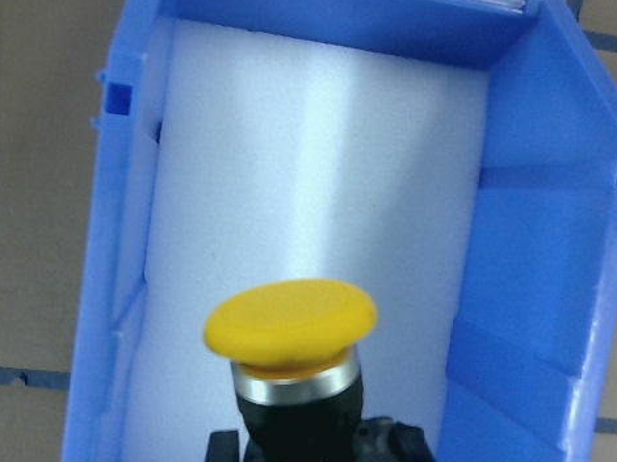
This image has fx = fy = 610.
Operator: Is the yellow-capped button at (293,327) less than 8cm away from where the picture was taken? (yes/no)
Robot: no
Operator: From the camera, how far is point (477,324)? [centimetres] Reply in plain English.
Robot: Roughly 32.7cm from the viewpoint.
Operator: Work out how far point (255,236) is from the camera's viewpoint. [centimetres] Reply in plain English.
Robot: I'd say 32.5cm.
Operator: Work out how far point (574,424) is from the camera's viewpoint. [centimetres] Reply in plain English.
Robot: Close to 25.1cm.
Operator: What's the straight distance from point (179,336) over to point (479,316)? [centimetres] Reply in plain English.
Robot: Roughly 15.9cm.
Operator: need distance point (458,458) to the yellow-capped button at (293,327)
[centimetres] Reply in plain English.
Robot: Approximately 22.8cm.
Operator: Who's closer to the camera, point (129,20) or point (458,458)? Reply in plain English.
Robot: The nearer one is point (129,20).
